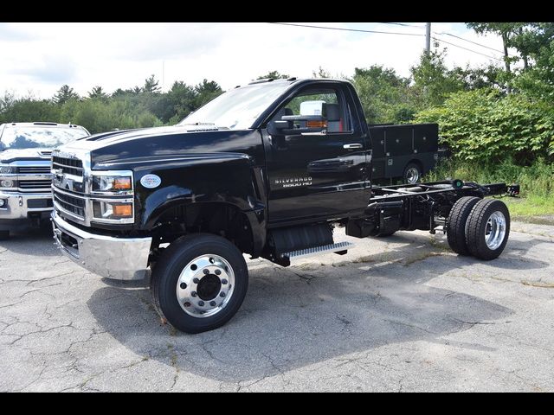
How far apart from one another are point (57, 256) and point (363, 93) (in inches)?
947

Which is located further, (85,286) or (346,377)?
(85,286)

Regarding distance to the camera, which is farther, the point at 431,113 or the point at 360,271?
the point at 431,113

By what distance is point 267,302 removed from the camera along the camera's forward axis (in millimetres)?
5453

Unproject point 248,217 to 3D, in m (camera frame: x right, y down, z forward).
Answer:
(-0.27, 0.09, 4.93)

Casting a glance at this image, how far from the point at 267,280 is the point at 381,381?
270cm

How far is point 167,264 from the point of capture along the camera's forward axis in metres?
4.41

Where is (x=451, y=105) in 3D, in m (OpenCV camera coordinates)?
(5.38, -3.14, 16.23)

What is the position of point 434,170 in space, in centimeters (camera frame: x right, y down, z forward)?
(457, -107, 1523)

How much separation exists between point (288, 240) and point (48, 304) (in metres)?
2.53

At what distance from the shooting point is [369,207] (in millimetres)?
6414

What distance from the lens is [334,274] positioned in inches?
254

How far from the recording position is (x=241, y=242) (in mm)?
5301

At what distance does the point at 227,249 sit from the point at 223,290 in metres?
0.37

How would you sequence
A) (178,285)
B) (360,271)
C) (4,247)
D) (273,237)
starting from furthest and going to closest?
(4,247), (360,271), (273,237), (178,285)

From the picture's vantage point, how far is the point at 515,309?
16.9ft

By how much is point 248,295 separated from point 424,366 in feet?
7.38

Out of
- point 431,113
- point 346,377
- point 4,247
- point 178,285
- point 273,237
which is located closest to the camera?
point 346,377

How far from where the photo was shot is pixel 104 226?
4.39 m

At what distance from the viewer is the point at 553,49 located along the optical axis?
14742 millimetres

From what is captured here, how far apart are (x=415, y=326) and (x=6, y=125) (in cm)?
831

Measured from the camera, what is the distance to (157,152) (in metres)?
4.50

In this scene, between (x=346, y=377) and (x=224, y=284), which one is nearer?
(x=346, y=377)
